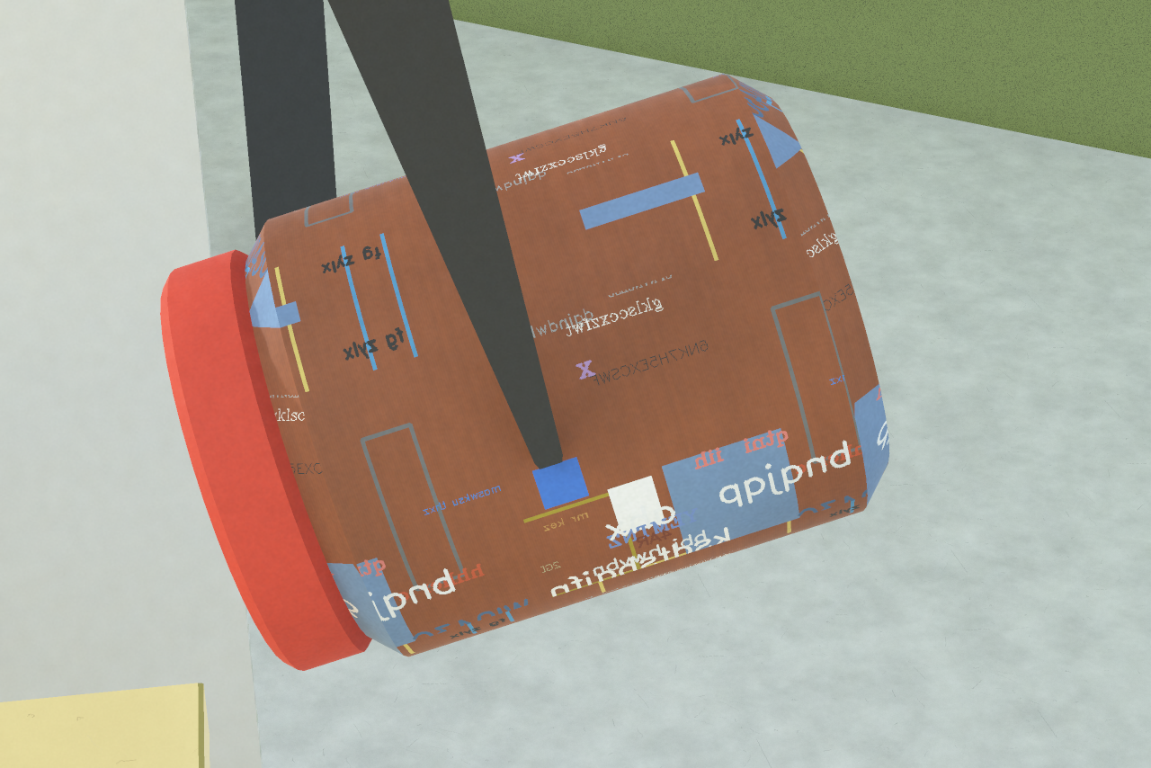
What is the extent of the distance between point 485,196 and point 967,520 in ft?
7.60

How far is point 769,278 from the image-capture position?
34.0cm

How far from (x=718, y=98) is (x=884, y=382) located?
98.84 inches

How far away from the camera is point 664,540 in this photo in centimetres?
35.7

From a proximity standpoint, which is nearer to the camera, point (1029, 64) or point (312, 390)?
point (312, 390)

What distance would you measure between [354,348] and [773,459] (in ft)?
0.23

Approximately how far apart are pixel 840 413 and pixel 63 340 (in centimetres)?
76.1

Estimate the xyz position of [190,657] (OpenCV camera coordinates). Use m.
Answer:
(-0.204, 0.145, 1.153)

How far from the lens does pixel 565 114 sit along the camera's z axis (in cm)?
362.7

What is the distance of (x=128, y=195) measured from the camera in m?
1.02

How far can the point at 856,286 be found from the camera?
10.101ft

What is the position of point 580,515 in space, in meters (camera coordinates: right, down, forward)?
(0.001, 0.021, 0.348)

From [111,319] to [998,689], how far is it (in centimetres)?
144.3

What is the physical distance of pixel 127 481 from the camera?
1094 millimetres

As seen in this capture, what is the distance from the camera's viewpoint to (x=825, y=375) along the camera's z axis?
343 mm

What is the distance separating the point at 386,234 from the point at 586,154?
0.116 feet

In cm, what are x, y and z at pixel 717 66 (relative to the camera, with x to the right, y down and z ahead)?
(24.6, -55.1, 378.3)

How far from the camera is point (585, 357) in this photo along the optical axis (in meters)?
0.34

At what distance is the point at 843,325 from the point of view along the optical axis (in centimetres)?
34.3

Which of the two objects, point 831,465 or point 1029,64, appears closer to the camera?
point 831,465
